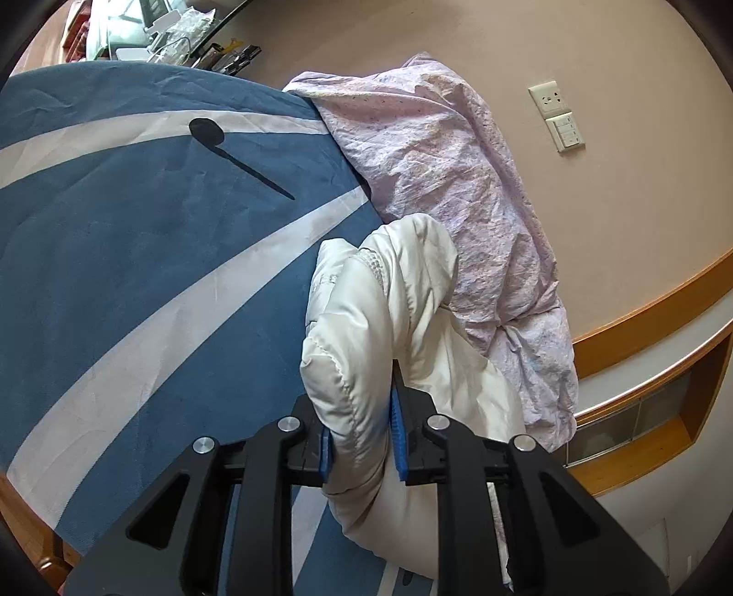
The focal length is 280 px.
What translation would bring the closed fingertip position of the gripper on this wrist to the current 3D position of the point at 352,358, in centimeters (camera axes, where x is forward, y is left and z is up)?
(-4.7, 0.4, 1.7)

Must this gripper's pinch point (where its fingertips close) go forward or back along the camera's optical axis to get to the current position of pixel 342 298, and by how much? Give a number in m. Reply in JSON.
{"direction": "back", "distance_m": 0.027}

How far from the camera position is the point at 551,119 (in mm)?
446

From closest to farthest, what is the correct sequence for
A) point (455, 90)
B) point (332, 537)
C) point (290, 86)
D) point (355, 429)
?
point (355, 429) → point (332, 537) → point (290, 86) → point (455, 90)

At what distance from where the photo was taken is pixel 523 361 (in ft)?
1.903

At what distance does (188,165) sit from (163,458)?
175 mm

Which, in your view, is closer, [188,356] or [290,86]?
[188,356]

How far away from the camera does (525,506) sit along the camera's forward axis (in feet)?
0.145

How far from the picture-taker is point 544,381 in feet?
1.967

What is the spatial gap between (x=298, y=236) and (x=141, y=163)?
15.0cm

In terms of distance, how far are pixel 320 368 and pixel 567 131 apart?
2.383 feet

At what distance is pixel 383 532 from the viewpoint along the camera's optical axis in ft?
0.304

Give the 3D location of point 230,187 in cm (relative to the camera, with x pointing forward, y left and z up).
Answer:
(18.1, 10.1, 8.2)

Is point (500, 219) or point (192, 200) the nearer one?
point (192, 200)

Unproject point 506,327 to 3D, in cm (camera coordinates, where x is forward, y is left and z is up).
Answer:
(58.8, -32.0, -6.5)

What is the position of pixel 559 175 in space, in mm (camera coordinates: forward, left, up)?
(505, -453, 289)

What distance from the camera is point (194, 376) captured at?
0.117 metres

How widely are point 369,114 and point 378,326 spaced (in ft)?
1.411

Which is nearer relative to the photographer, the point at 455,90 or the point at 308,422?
the point at 308,422

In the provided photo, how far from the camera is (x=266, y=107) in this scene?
0.863ft

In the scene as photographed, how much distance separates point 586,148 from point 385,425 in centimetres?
74.7

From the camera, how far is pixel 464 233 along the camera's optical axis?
1.464 feet

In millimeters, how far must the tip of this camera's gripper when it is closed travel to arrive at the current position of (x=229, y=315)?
85

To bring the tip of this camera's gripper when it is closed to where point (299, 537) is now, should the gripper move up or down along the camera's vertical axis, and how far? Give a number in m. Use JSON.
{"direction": "down", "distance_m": 0.108}

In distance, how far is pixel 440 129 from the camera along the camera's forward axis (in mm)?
411

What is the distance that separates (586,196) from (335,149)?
0.594 meters

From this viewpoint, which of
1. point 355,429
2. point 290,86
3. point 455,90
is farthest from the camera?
point 455,90
